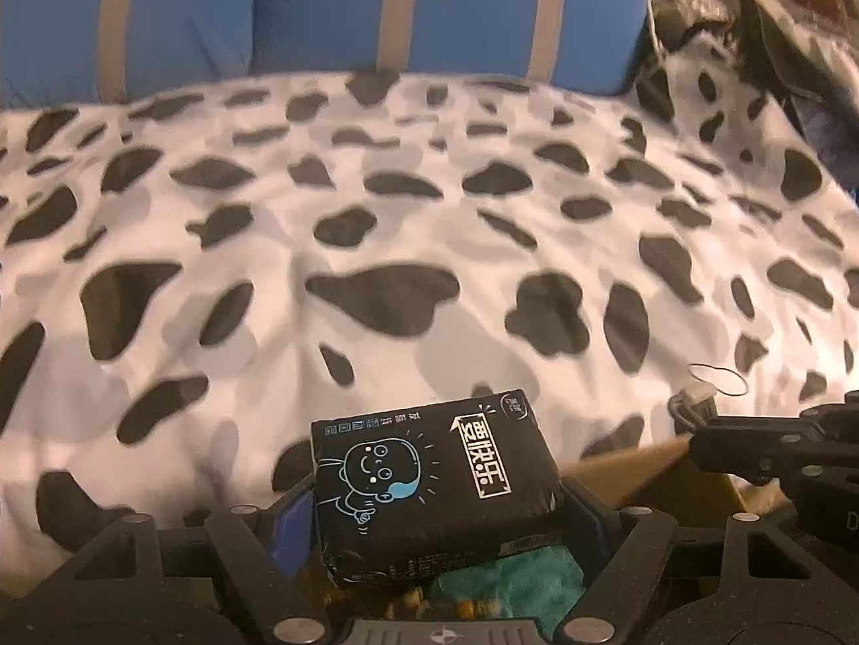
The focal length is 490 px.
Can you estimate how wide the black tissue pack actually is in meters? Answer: 0.067 meters
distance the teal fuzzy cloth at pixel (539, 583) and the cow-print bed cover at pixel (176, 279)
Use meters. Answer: 0.313 meters
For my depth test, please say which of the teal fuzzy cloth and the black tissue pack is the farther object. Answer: the teal fuzzy cloth
